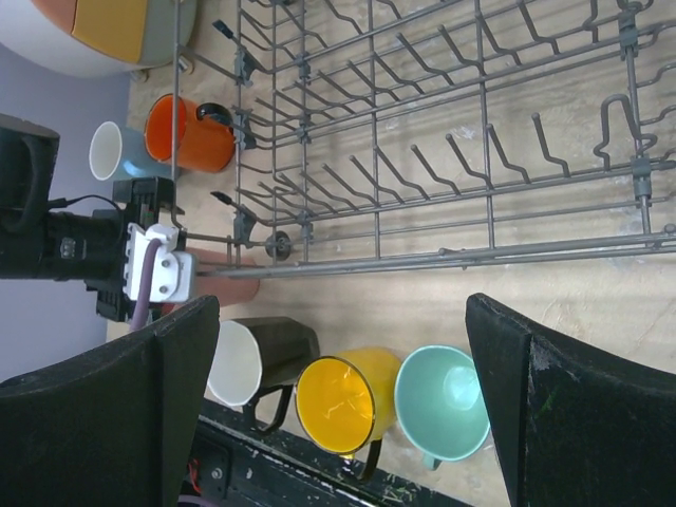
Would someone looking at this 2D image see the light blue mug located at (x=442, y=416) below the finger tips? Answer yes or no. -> yes
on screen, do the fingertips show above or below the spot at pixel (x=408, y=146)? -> below
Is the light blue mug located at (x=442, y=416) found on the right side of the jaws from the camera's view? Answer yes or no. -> yes
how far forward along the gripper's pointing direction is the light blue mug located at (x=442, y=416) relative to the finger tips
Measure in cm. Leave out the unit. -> 4.5
